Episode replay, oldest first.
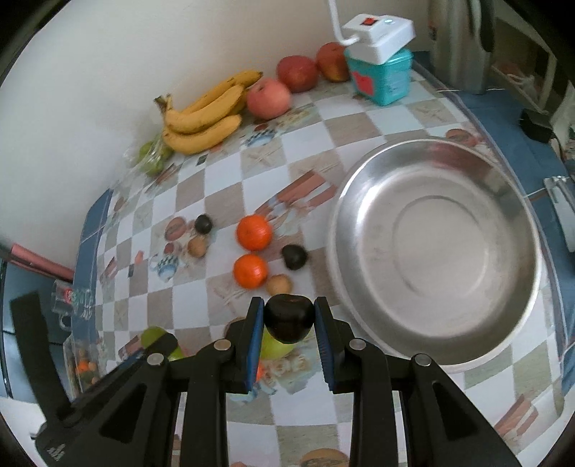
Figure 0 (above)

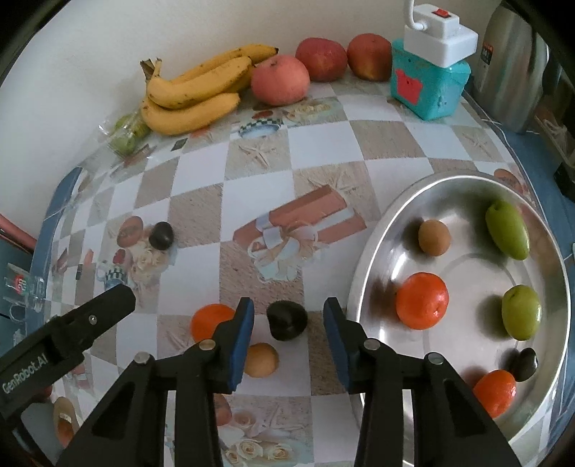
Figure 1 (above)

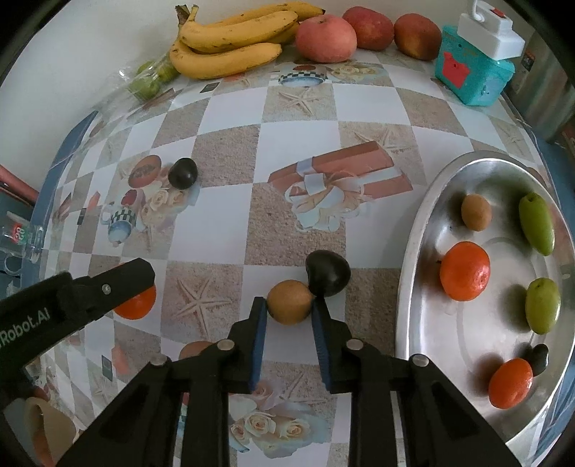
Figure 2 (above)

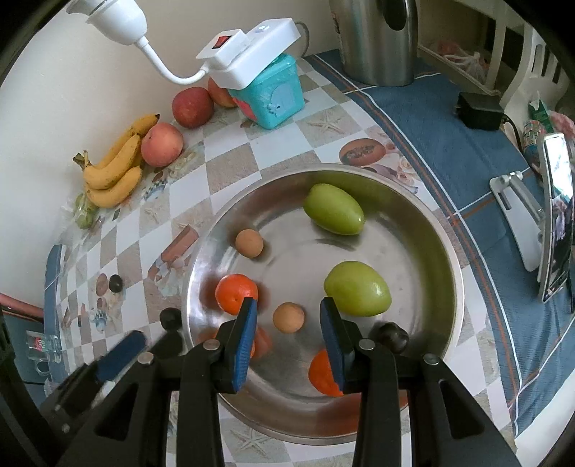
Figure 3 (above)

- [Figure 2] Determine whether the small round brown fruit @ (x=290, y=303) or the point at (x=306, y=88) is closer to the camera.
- The small round brown fruit @ (x=290, y=303)
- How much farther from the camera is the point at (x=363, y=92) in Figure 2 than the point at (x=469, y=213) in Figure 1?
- 29 millimetres
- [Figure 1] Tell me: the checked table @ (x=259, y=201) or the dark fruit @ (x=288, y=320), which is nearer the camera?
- The dark fruit
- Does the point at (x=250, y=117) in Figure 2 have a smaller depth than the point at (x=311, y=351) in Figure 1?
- No
